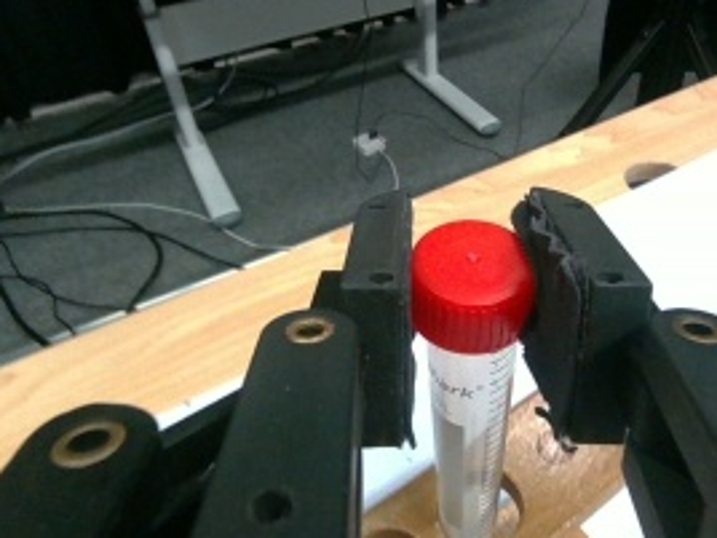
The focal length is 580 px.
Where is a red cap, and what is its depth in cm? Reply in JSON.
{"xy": [472, 274], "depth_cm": 8.9}
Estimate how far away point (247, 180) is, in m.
1.502
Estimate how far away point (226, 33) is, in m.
1.511
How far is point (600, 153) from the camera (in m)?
0.464
